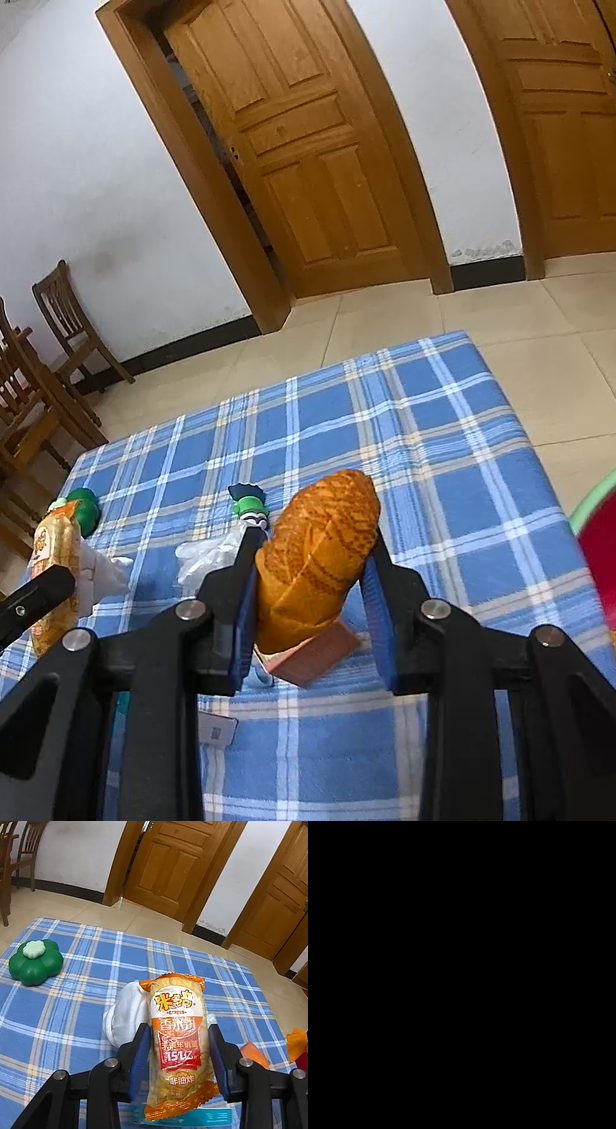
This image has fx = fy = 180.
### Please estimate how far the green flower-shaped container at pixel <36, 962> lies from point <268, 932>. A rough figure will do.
231 cm.

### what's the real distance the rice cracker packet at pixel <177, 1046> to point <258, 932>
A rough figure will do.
223 cm.

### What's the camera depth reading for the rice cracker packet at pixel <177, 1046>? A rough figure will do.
10 cm.

